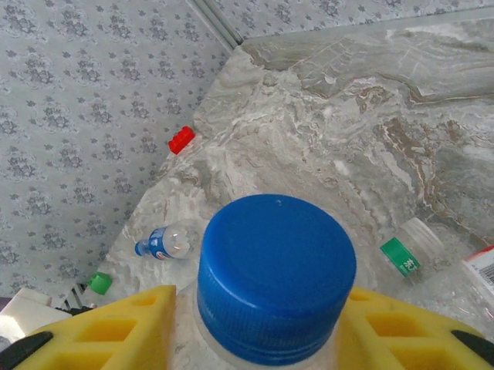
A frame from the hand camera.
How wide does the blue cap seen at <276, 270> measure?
3.3 centimetres
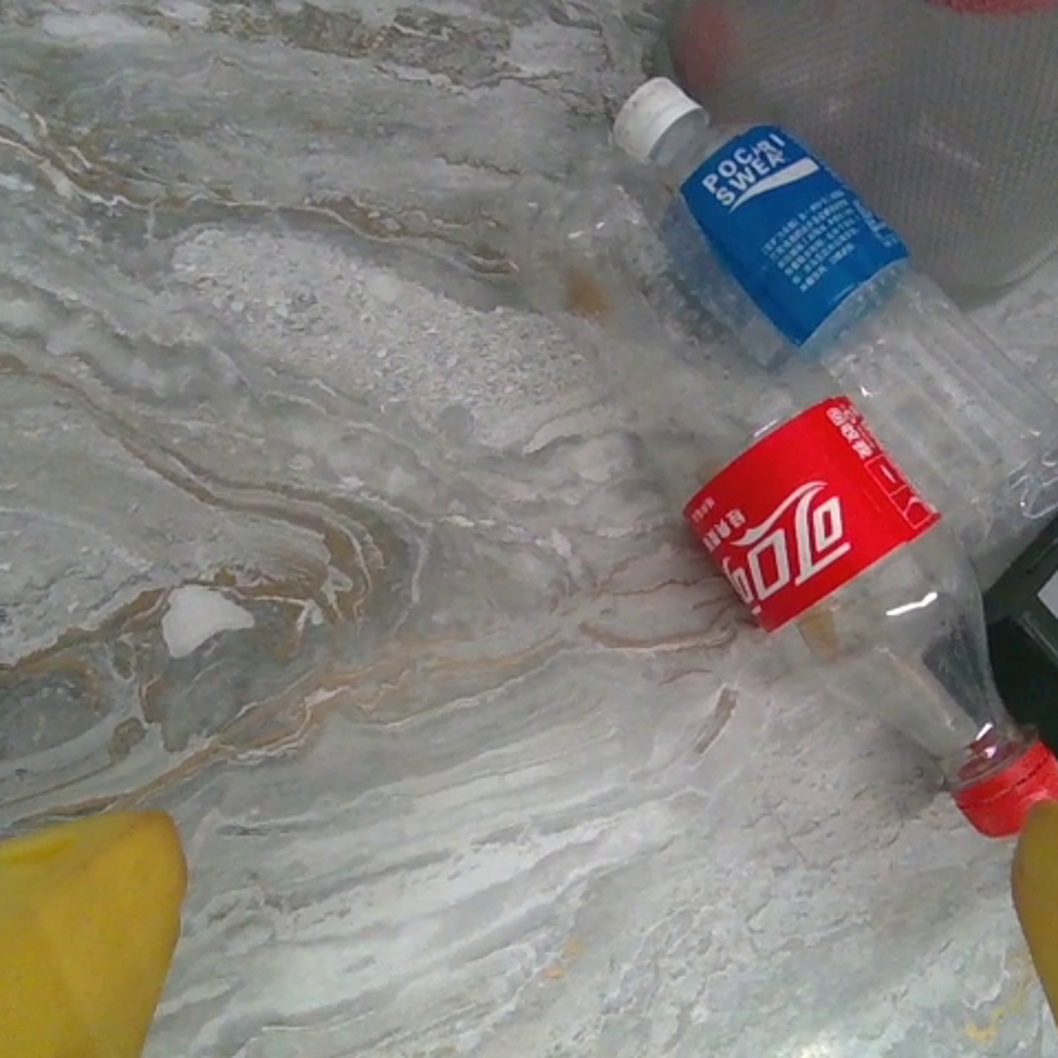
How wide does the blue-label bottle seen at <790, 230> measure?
4.8 centimetres
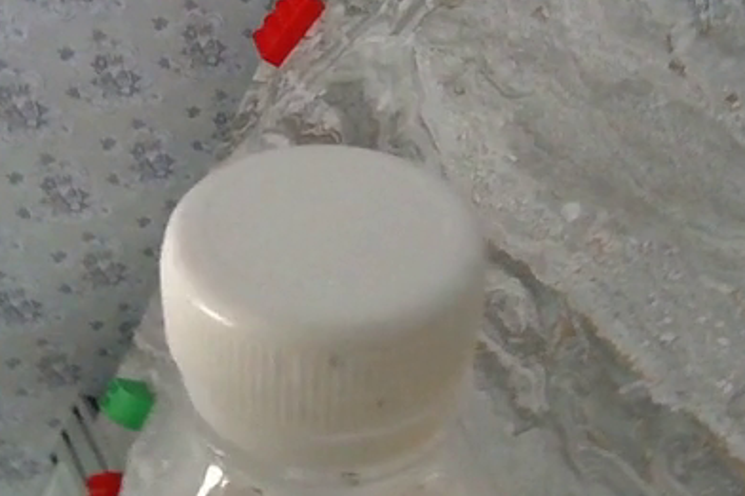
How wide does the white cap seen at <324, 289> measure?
3.5 centimetres
